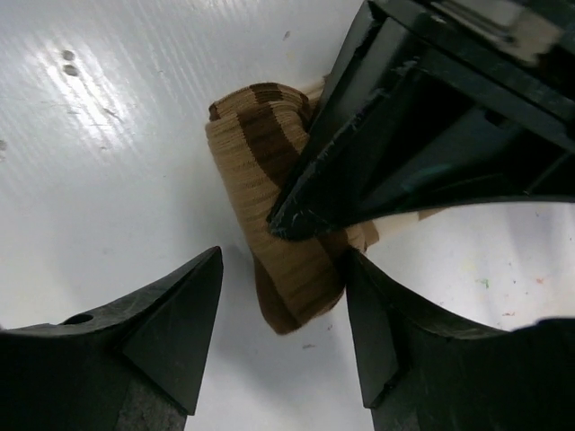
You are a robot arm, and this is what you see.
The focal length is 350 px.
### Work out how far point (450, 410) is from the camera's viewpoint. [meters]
About 0.054 meters.

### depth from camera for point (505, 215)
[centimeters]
About 19.2 centimeters.

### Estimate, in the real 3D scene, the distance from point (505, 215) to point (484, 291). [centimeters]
About 4.5 centimeters.

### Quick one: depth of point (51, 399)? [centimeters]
About 5.2 centimeters.

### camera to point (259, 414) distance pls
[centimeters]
About 18.9 centimeters.

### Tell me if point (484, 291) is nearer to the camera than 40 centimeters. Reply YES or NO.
YES.

